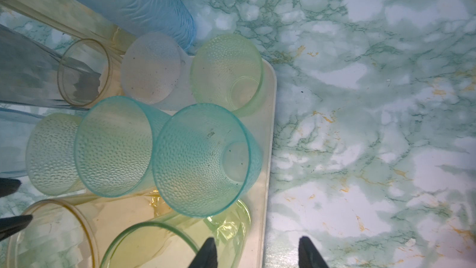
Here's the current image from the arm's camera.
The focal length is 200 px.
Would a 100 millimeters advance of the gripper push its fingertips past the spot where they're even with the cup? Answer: no
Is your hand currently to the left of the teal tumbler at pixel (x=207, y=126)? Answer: no
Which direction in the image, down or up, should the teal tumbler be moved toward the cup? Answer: up
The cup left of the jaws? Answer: yes
